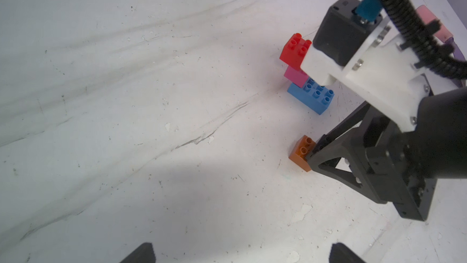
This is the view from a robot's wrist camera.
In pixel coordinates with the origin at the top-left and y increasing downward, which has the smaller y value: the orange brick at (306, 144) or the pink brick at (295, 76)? the pink brick
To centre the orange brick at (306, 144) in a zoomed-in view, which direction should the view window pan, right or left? right
